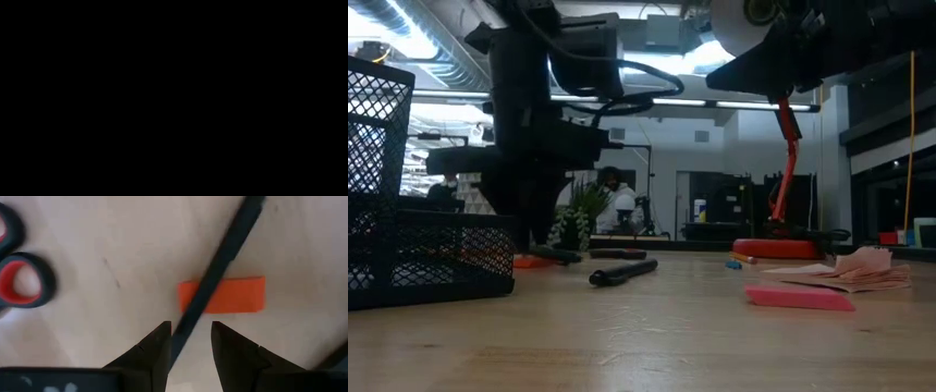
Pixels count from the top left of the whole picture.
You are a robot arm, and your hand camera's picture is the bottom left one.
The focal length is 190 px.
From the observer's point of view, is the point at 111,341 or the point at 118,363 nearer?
the point at 118,363

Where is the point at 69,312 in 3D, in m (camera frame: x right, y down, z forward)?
(-0.079, 0.014, 0.143)

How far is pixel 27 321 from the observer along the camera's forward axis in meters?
0.155

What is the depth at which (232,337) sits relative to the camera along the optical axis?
84mm

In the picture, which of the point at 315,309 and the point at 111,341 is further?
the point at 111,341

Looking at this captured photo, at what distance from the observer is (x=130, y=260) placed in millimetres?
120

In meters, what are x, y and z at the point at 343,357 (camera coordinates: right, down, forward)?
(0.100, 0.037, 0.110)

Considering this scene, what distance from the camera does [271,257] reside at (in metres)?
0.103

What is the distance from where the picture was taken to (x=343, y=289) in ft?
0.328

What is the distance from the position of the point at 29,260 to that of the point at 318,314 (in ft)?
0.601

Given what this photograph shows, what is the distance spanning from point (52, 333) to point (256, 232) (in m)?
0.166

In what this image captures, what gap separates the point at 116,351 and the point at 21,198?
0.121m

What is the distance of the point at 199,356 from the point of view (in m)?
0.131

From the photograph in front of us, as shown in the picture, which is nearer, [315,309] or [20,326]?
[315,309]

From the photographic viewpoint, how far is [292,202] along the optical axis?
93 millimetres

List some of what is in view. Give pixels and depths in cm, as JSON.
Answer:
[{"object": "black pen", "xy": [219, 267], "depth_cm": 10.9}, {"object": "orange eraser", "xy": [239, 295], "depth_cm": 10.6}]

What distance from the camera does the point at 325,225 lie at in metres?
0.093

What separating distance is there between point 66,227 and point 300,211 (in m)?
0.135
